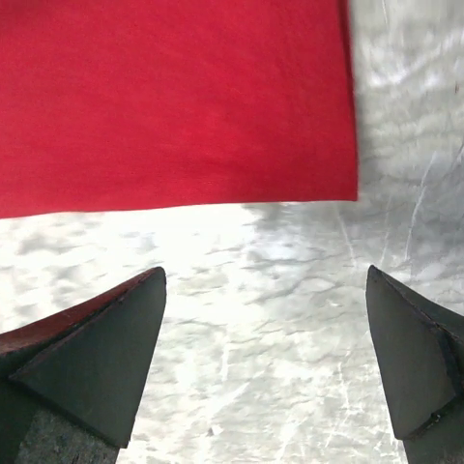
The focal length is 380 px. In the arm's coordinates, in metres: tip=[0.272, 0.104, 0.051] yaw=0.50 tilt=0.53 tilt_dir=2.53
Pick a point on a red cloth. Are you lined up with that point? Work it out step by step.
Red cloth: pixel (101, 105)
Spot straight below the gripper: (287, 237)
Gap right in the picture ≈ -0.089 m
Gap up in the picture ≈ 0.060 m
Picture right, in the arm's axes = (cos(yaw), sin(yaw)) = (cos(0.50), sin(0.50)) = (0.878, 0.479)
Picture up, in the arm's axes = (-sin(yaw), cos(yaw)) = (-0.479, 0.878)
Move = gap right × picture right + gap up × picture up = -0.089 × (0.878, 0.479) + 0.060 × (-0.479, 0.878) = (-0.107, 0.010) m
Goal = tip + move = (0.272, 0.104) + (-0.107, 0.010) = (0.165, 0.114) m
Length of the move = √((-0.107)² + 0.010²) = 0.107 m
Lined up (within 0.02 m)? 0.107 ≥ 0.02, so no
